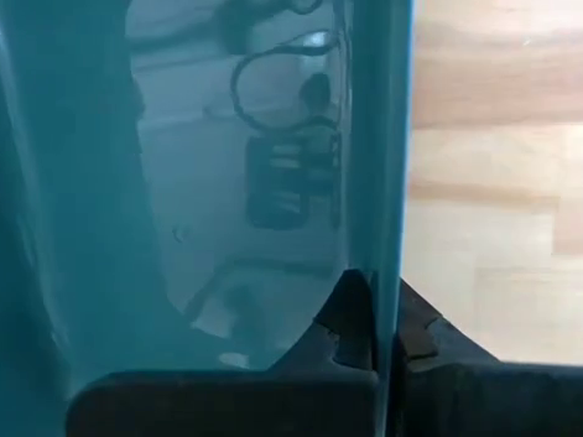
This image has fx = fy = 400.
Need depth of point (570, 46) from the camera. In centimeters, please. No need to be exact. Tell me briefly. About 11 cm.
Need depth of point (412, 294) from the camera. In centimeters, please. No need to be exact. Tell me briefly. About 9 cm.
Need depth of point (8, 266) from the camera. In centimeters, please. No need to be exact. Tell me briefly. About 16 cm.
Need depth of point (355, 253) from the camera. In centimeters, please. No need to be exact. Tell me briefly. About 14 cm.
Need depth of point (15, 201) from the camera. In centimeters, please. No need to be exact. Tell me briefly. About 16 cm.
Need depth of point (66, 160) from the camera. In centimeters, please. No need to be exact. Tell me briefly. About 15 cm.
Can you tell how far point (572, 219) is from the camera, in centimeters? No need to be exact. Tell me briefly. Its depth is about 12 cm.
Point (412, 294) and point (570, 46): distance, in centimeters? No need to be exact. Tell me briefly. It comes to 9 cm.
